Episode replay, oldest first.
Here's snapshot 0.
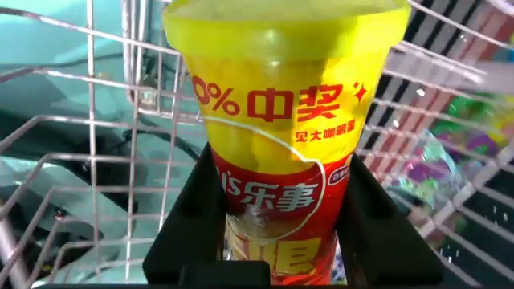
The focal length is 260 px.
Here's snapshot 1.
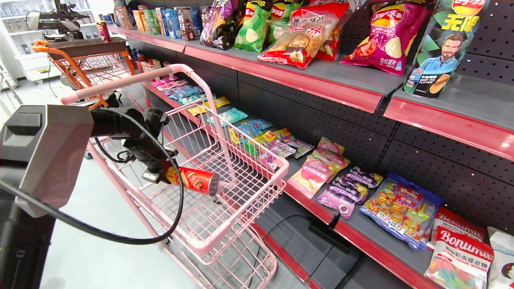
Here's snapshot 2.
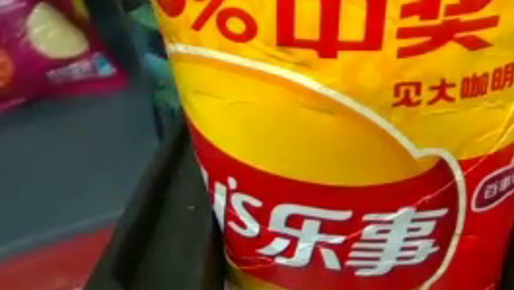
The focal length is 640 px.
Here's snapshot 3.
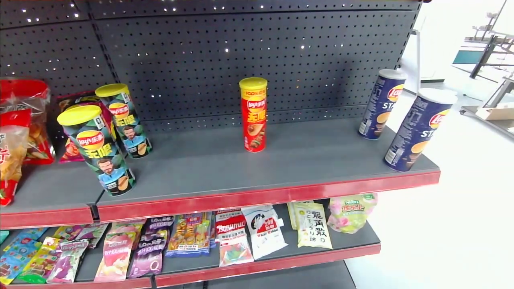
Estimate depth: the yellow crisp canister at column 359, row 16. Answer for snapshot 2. around 2.4 inches
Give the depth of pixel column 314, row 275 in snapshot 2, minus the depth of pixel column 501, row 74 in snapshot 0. -6.0 inches
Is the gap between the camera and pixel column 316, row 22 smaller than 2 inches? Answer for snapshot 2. nope
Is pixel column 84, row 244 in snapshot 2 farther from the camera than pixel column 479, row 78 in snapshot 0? yep
